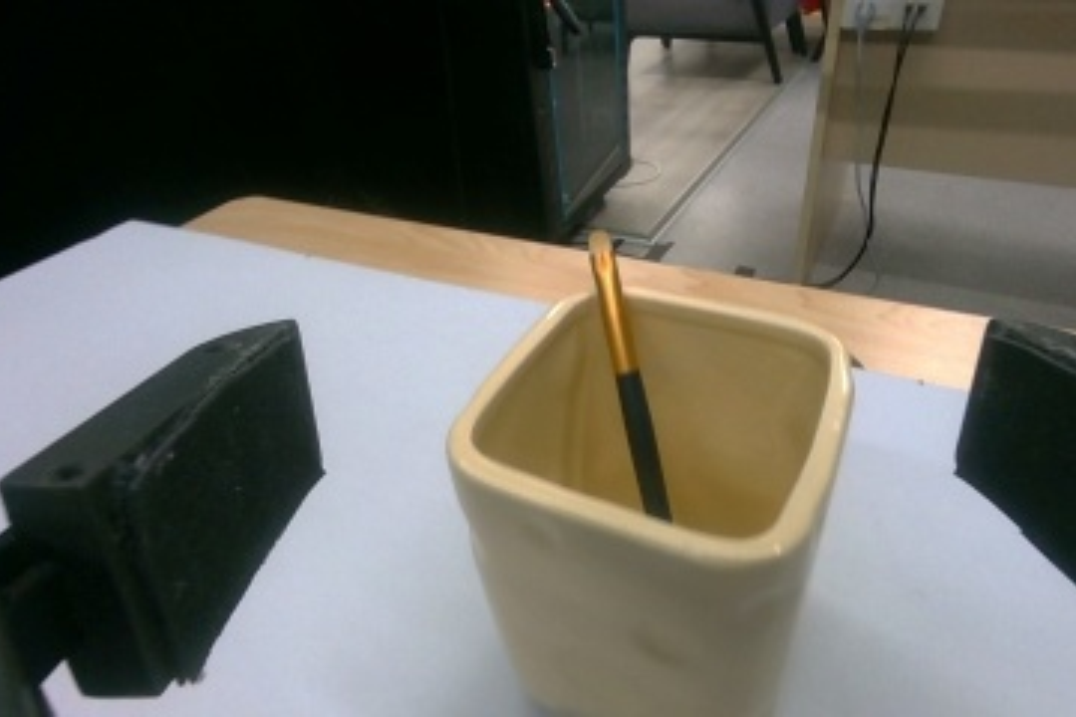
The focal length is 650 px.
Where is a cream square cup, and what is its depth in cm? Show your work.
Position in the image: (641, 604)
Endpoints: (456, 475), (815, 540)
Apparent size = sqrt((815 - 456)^2 + (540 - 475)^2) = 365 px
Physical size: about 7.5 cm
Distance from the camera = focal length * physical size / apparent size = 650 * 7.5 / 365 = 13.4 cm
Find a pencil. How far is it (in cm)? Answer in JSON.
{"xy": [638, 422], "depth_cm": 18.0}
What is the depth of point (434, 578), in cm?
24.9
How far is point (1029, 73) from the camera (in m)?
1.177
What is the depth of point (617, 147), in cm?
202.1
